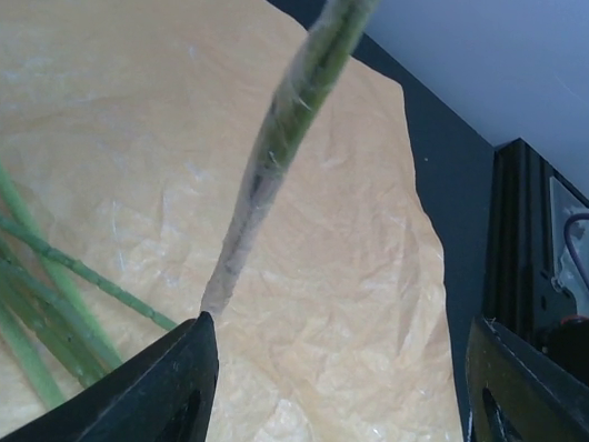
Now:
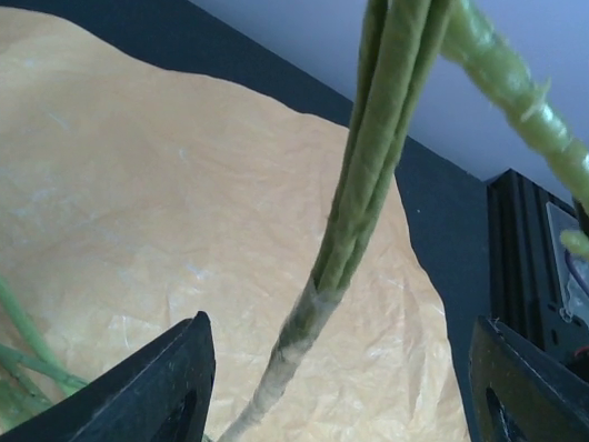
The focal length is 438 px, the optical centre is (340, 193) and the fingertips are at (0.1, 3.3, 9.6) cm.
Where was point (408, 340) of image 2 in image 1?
[404, 279]
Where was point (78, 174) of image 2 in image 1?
[78, 51]
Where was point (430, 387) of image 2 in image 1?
[420, 327]
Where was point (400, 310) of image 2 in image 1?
[399, 248]
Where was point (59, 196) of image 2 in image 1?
[55, 68]
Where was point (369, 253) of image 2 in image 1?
[374, 188]
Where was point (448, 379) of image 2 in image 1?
[439, 323]
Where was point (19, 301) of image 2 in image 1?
[3, 166]
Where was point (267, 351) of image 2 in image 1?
[260, 265]
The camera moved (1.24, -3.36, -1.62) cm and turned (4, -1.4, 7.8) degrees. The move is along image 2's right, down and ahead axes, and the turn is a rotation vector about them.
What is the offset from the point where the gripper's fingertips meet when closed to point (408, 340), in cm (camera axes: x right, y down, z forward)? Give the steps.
Same point in image 1: (404, 279)
Lens distortion: small
Without the rotation = (404, 279) rotated by (-4, 1.4, -7.8) degrees = (429, 301)
Disparity in y = 301 - 340 = -39 px
Pixels from centre = 301 - 193 = 108 px
Depth = (focal length * move down - pixels from centre * move ahead) / disparity = (438 * (-3.36) - 108 * (-1.62)) / (-39) = (-1471.68 - (-174.96)) / (-39) = -1296.72 / (-39) = 33.2 cm
Right of the camera = (x - centre x) * depth / focal length = (408 - 340) * 33.2 / 438 = 5.2 cm
Down from the camera = (y - centre y) * depth / focal length = (340 - 193) * 33.2 / 438 = 11.1 cm
From the fingertips = (right, down, depth) - fingertips = (5.2, 11.1, 33.2) - (0.1, 3.3, 9.6) = (5.1, 7.8, 23.6) cm
Between the fingers? no
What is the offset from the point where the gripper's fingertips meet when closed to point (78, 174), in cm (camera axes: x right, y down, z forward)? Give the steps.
Same point in image 1: (78, 51)
Lens distortion: small
Without the rotation = (78, 51) rotated by (-4, 1.4, -7.8) degrees = (82, 120)
Disparity in y = 120 - 174 = -54 px
Pixels from centre = 120 - 193 = -73 px
Depth = (focal length * move down - pixels from centre * move ahead) / disparity = (438 * (-3.36) - (-73) * (-1.62)) / (-54) = (-1471.68 - 118.26) / (-54) = -1589.94 / (-54) = 29.4 cm
Right of the camera ~ -17.9 cm
Down from the camera ~ -1.3 cm
From the fingertips = (right, down, depth) - fingertips = (-17.9, -1.3, 29.4) - (0.1, 3.3, 9.6) = (-18.0, -4.6, 19.8) cm
Between the fingers? no
